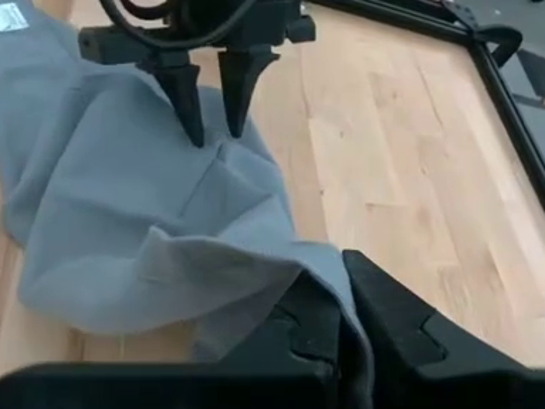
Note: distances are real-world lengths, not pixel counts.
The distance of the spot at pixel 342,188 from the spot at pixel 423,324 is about 14.5in.
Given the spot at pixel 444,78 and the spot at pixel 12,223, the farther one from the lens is the spot at pixel 444,78.
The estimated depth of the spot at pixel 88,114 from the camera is 13.2in.
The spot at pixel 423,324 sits 2.7in from the camera.
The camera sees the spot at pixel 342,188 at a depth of 17.1in.
